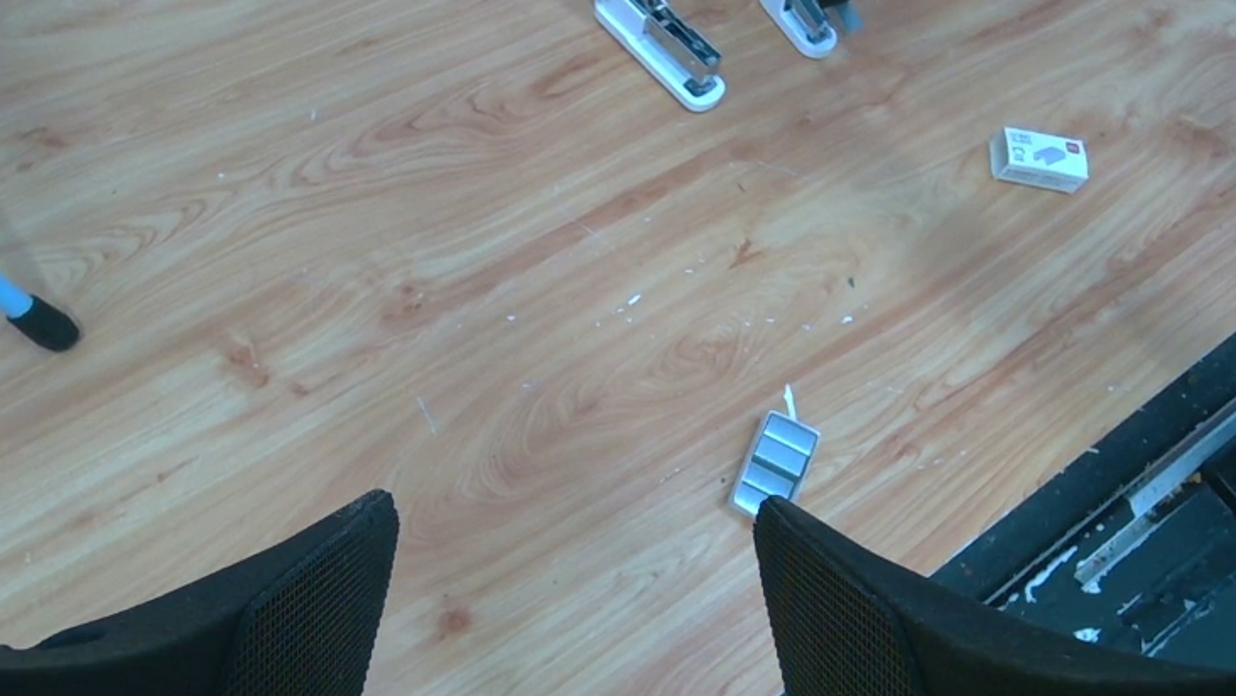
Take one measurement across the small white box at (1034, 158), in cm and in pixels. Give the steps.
True size: about 6.1 cm
Edges: (990, 151), (1088, 168)
Size in pixels = sqrt((1088 - 990)^2 + (168 - 151)^2) = 99 px
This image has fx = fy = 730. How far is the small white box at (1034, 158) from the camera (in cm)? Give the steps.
Depth = focal length * true size / size in pixels = 730 * 6.1 / 99 = 45.0 cm
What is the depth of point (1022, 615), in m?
0.378
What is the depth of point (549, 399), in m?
0.387
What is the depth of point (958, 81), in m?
0.495
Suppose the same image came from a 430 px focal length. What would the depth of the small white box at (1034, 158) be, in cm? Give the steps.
Depth = focal length * true size / size in pixels = 430 * 6.1 / 99 = 26.5 cm
